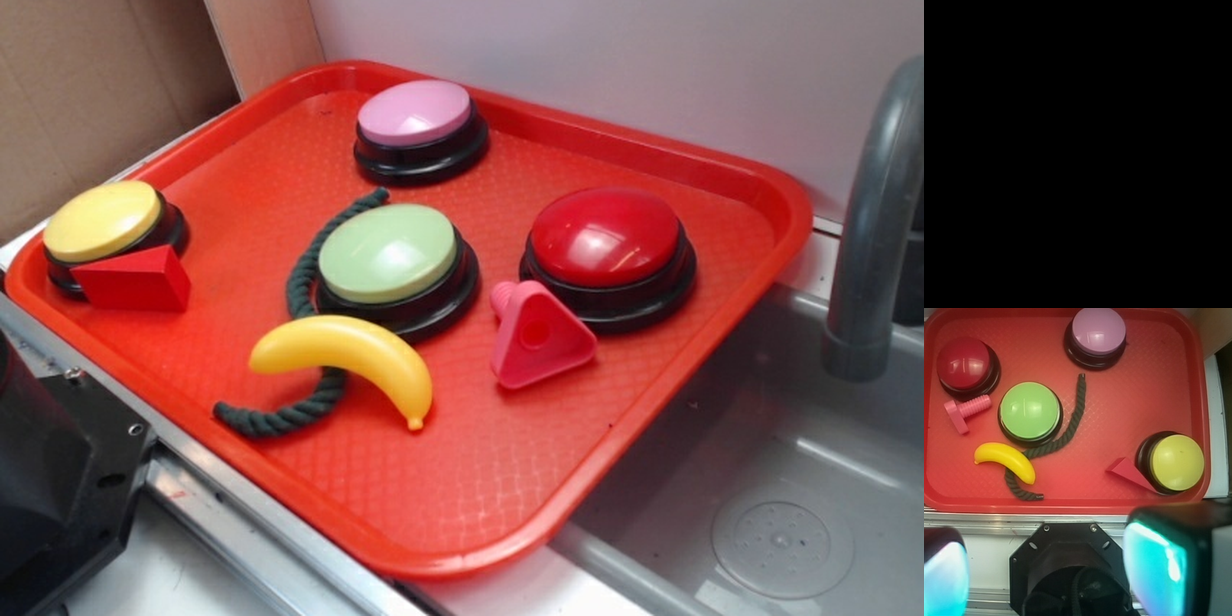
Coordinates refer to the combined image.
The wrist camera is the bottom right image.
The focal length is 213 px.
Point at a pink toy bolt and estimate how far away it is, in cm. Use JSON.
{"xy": [966, 411], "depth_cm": 26.7}
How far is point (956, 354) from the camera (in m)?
0.255
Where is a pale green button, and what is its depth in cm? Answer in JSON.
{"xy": [1029, 411], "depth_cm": 25.6}
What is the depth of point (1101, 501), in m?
0.280
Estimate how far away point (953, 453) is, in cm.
28.6
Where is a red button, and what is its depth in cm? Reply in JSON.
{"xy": [964, 365], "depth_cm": 25.5}
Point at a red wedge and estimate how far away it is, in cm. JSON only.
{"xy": [1129, 472], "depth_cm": 26.8}
